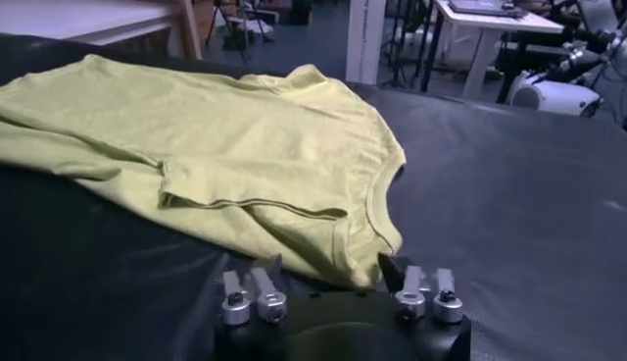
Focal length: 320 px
what depth is the surface at x=523, y=255 at
No need to be exact. Answer: 0.26 m.
what depth is the surface at x=482, y=147 at
No need to be exact. Answer: 0.39 m.
what depth is the surface at x=233, y=124 at
No need to be exact. Answer: 0.41 m.
what depth is the surface at x=465, y=207 at
No need to be exact. Answer: 0.30 m.
what depth is the surface at x=508, y=155 at
No need to be exact. Answer: 0.38 m.
what depth is the surface at x=118, y=147 at
No need to be exact. Answer: 0.33 m.
So how far away from us is the surface at x=288, y=136 in this picture? No need to be exact. Answer: 0.38 m.
